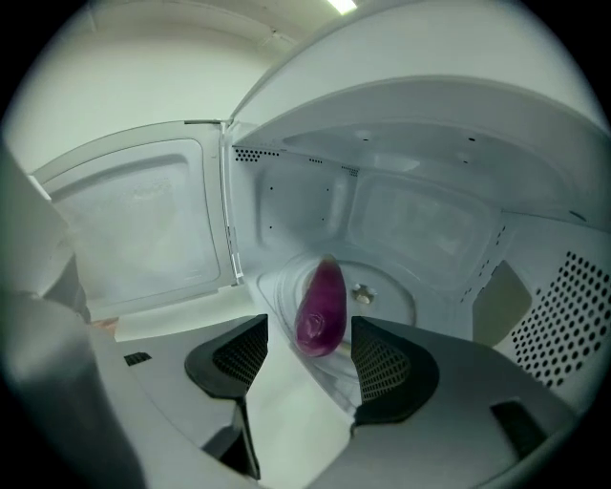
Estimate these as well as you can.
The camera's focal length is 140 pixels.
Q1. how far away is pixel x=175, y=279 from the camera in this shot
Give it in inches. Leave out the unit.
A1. 6.9

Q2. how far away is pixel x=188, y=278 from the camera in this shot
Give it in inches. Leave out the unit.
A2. 7.4

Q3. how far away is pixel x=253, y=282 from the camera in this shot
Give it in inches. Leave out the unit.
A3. 8.9

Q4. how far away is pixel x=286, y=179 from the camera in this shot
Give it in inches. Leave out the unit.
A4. 8.2

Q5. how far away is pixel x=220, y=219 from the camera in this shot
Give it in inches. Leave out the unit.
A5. 7.0

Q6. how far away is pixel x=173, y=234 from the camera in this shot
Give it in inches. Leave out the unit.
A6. 6.0

